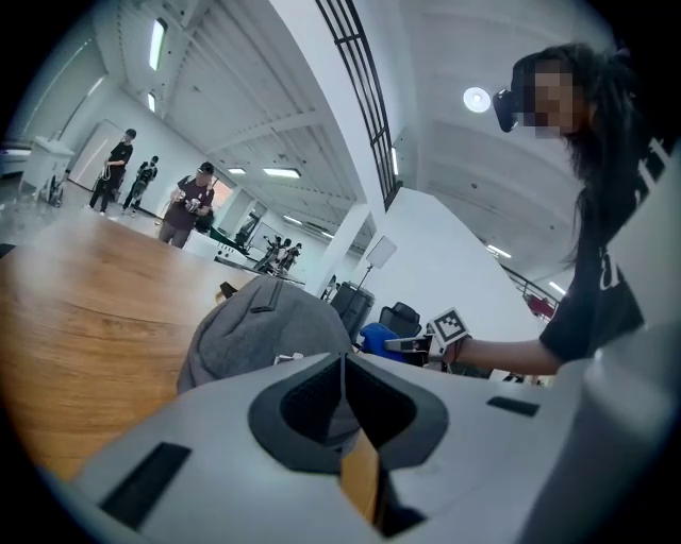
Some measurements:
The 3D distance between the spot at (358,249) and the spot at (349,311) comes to 2.55 metres.
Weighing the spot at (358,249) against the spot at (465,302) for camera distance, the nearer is the spot at (465,302).
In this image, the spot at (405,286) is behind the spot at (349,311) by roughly 0.45 metres.
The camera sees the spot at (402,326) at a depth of 1.99 metres.
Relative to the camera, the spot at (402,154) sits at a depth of 3.67 metres.
